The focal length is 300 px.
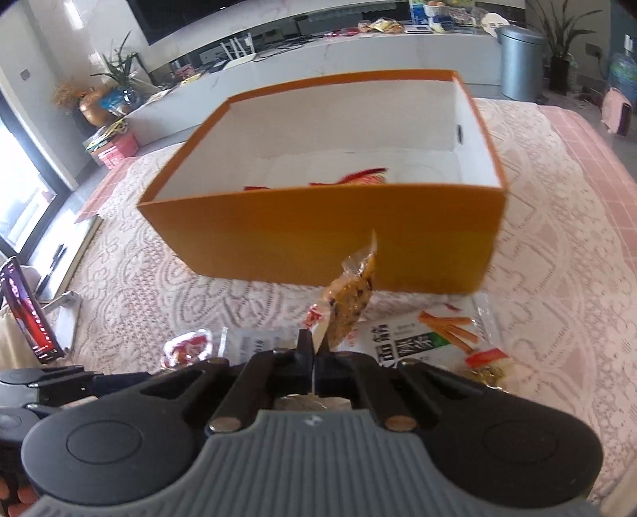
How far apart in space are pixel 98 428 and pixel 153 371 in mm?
266

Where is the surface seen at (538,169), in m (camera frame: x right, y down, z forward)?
(0.292, -0.128, 0.290)

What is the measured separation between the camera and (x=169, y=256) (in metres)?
0.364

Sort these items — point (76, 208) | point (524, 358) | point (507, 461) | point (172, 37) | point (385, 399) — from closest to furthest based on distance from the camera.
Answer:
point (507, 461) → point (385, 399) → point (524, 358) → point (172, 37) → point (76, 208)

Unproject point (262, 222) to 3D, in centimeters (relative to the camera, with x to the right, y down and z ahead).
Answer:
(-3.7, -3.4, 21.2)

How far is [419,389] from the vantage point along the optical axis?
0.070 m

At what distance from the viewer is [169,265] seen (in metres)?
0.354

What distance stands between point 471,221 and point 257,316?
202 mm

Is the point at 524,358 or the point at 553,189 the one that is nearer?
the point at 524,358

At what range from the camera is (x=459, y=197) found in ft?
0.499

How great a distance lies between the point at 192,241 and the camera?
0.262m

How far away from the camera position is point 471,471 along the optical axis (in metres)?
0.039

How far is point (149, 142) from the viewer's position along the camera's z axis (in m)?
1.848

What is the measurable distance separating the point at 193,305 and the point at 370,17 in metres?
1.889

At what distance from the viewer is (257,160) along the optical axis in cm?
42.7

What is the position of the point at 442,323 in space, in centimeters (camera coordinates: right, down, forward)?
(10.0, 4.3, 21.4)

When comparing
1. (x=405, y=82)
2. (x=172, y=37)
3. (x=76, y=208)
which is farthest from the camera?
(x=76, y=208)

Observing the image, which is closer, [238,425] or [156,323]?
[238,425]

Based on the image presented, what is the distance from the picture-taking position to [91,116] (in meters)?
1.614

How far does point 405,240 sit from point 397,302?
0.073m

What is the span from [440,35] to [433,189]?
5.199 ft

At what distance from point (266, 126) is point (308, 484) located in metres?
0.410

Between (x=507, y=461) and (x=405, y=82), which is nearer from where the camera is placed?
(x=507, y=461)
